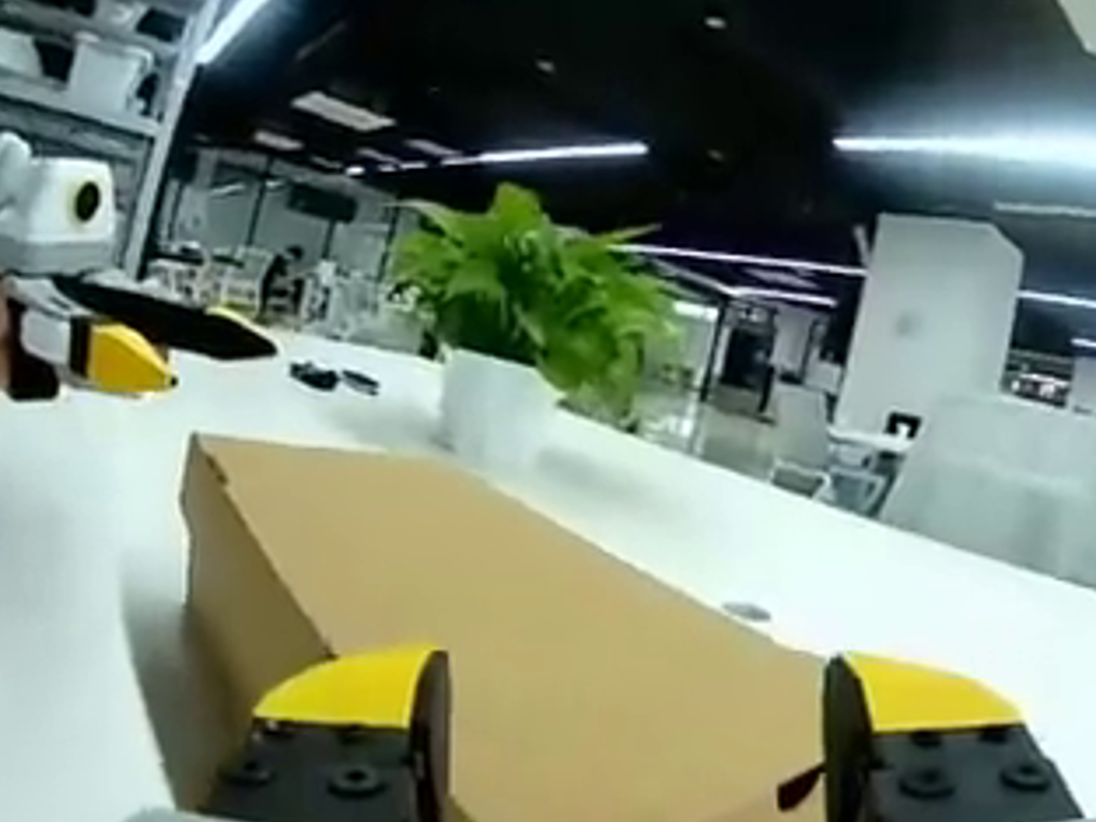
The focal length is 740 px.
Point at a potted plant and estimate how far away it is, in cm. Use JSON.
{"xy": [537, 313], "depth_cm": 85.0}
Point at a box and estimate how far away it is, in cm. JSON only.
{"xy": [632, 736], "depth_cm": 15.4}
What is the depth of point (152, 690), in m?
0.230
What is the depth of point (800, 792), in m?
0.148
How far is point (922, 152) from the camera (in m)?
4.219
